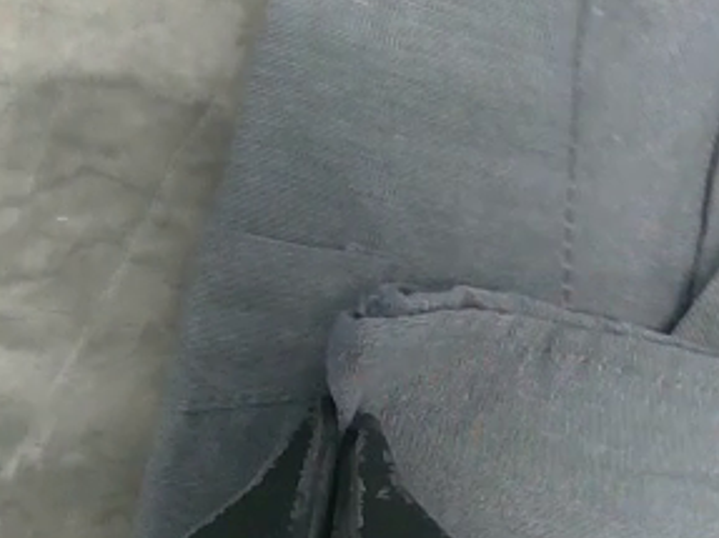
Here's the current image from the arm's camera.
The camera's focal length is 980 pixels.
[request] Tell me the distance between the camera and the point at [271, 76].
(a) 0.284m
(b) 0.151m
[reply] b
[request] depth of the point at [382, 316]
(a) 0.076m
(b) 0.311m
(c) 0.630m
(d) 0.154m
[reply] d
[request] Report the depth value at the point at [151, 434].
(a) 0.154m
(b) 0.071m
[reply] a
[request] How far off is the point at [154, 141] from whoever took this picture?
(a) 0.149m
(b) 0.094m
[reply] a
